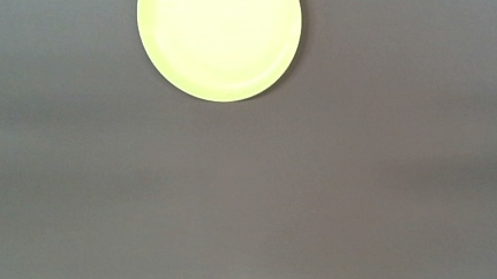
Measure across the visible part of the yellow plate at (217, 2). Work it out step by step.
True size ≈ 18.4 cm
Edge pixels: (137, 16), (300, 16)
Size in the image = 300 - 137 = 163 px
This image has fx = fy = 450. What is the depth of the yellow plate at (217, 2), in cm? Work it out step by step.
Distance from the camera = focal length × true size / size in the image = 450 × 18.4 / 163 = 50.8 cm
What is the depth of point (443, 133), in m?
0.546
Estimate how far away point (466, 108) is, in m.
0.537
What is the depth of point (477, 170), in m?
0.559
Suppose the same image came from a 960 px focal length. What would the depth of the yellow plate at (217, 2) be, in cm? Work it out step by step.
Distance from the camera = focal length × true size / size in the image = 960 × 18.4 / 163 = 108.4 cm
